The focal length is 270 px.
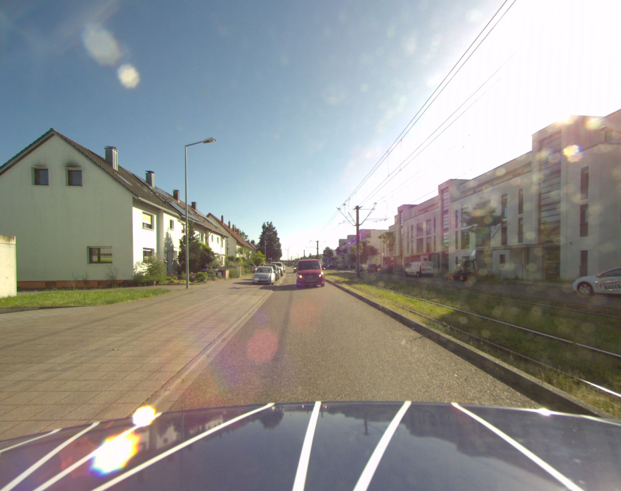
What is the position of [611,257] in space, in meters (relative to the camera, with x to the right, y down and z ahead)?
(21.84, 0.88, 18.46)

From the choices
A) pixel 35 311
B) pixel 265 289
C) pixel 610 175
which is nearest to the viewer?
pixel 35 311

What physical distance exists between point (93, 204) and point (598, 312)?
27099 mm

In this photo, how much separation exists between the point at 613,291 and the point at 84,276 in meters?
30.2

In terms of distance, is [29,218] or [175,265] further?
[175,265]

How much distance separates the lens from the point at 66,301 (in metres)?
10.1

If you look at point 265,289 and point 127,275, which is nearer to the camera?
point 265,289

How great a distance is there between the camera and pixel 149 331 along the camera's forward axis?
649cm

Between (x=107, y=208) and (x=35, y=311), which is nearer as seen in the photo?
(x=35, y=311)

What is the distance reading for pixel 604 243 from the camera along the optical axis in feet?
60.6

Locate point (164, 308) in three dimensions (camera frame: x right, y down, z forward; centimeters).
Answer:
(-525, 228, 960)

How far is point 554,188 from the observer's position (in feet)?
78.0

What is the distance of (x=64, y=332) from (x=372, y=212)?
2466cm

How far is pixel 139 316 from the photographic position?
26.6 feet

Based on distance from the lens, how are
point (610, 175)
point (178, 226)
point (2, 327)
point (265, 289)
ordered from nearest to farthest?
point (2, 327) < point (265, 289) < point (610, 175) < point (178, 226)

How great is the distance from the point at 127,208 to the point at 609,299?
91.4 ft

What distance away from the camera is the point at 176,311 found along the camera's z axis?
30.0ft

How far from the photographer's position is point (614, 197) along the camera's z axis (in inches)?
738

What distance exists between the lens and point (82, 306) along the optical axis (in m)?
9.71

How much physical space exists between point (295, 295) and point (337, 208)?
47.9ft

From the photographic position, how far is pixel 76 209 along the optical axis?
19370 millimetres

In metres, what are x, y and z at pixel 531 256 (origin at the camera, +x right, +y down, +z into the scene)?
(17.68, 0.87, 20.55)

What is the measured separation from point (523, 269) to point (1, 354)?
27867 mm
